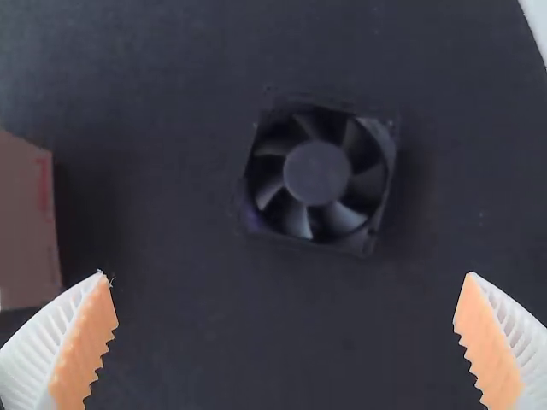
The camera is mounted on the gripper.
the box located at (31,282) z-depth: 287 millimeters
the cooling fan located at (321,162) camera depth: 298 millimeters
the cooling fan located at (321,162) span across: 91 millimeters
